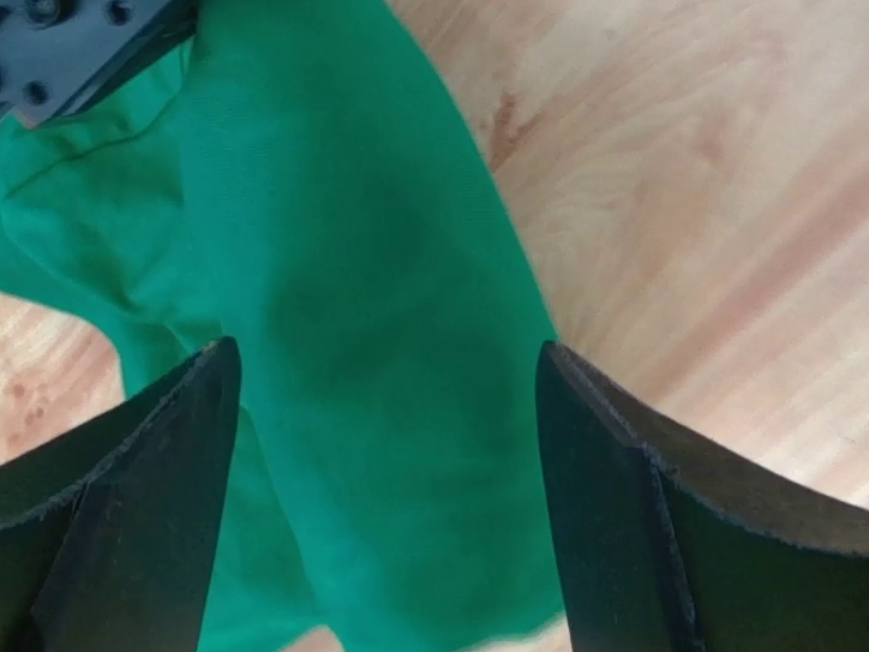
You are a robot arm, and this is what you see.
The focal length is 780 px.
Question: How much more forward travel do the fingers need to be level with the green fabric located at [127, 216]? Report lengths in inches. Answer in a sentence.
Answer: Depth-wise, along the approach, the green fabric located at [127, 216] lies in front of the fingers by 3.3 in.

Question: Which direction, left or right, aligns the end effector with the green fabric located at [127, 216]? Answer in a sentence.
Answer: To grasp the green fabric located at [127, 216], the jaws have to slide left.

